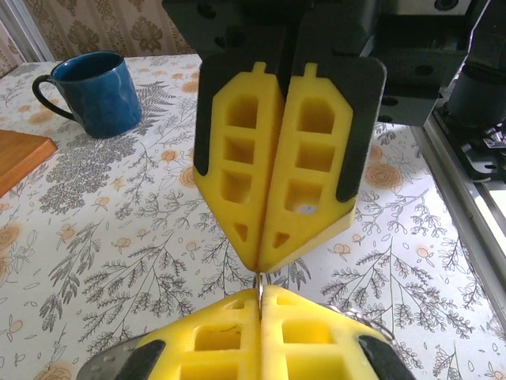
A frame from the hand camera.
What's the depth of the blue mug in this frame (cm)? Answer in a sentence.
The camera is separated from the blue mug by 35.7 centimeters.
In this wrist-cam shot, is the wooden board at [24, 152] on the left or the right side of the fingers? Answer in a sentence.
With the gripper as reference, the wooden board sits to the left.
how far left or right do the fingers have to go to be in line with the blue mug
Use cm. Answer in a sentence.
I need to move sideways to line up with the blue mug, and the move is 19.2 centimeters to the left.
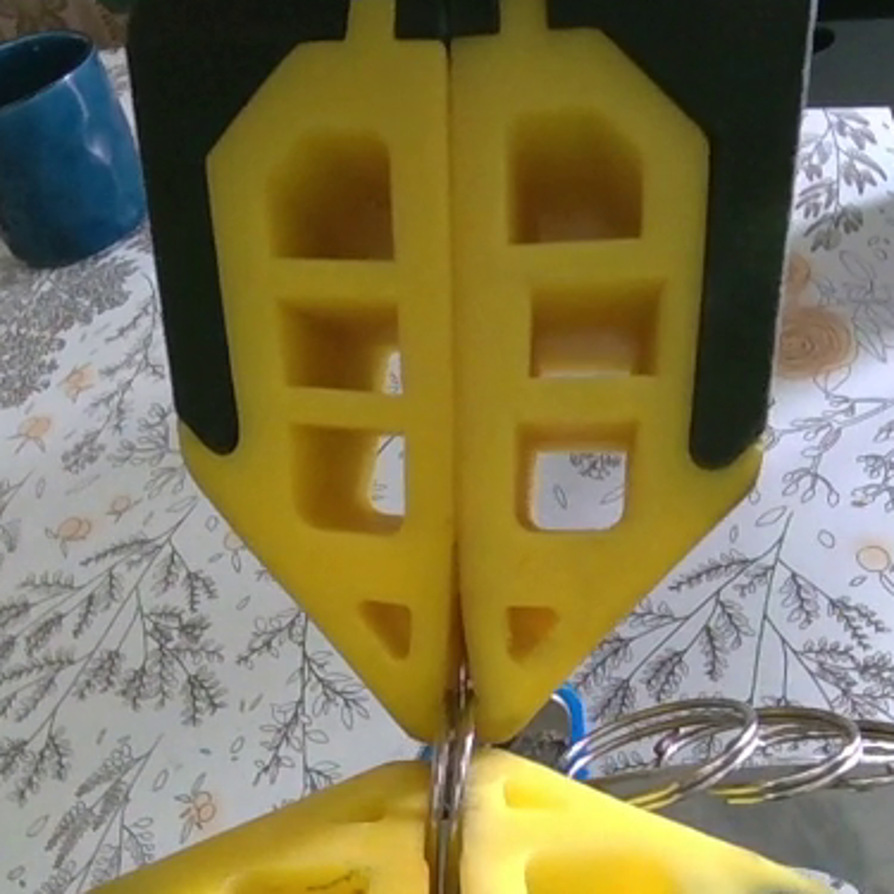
What's the depth of the blue mug in this frame (cm)? Answer in a sentence.
The camera is separated from the blue mug by 41.3 centimeters.
In this wrist-cam shot, is the blue mug on the left or the right side of the fingers? Answer in a sentence.
With the gripper as reference, the blue mug sits to the left.
